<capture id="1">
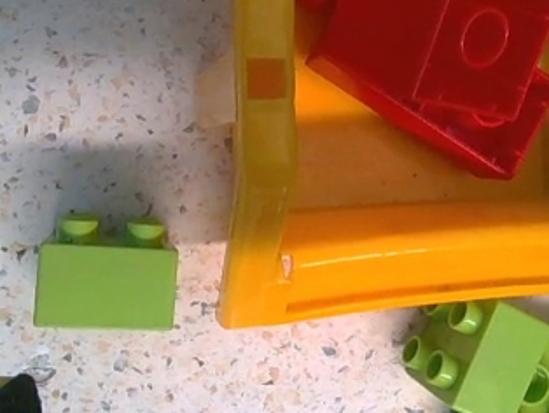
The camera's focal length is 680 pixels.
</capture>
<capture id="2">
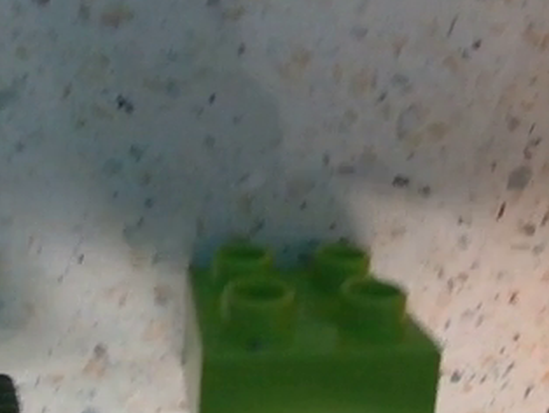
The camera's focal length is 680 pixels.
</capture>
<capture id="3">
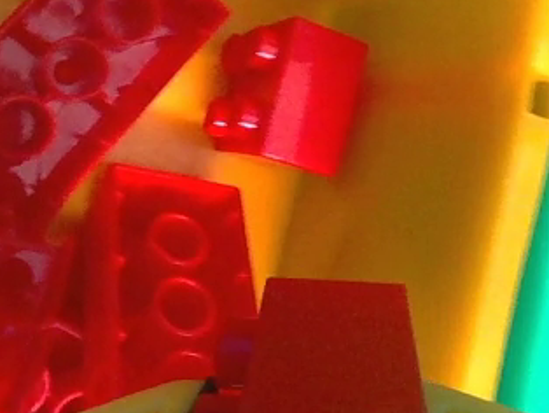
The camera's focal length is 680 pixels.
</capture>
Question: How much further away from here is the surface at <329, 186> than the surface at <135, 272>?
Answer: I'd say 2.8 cm.

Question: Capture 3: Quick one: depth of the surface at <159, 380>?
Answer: 13.0 cm, roughly.

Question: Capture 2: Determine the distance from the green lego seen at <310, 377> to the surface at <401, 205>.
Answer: About 4.1 cm apart.

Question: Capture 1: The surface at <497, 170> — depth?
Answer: It's about 18.5 cm away.

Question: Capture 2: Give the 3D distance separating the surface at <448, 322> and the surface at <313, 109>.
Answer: 4.7 cm or so.

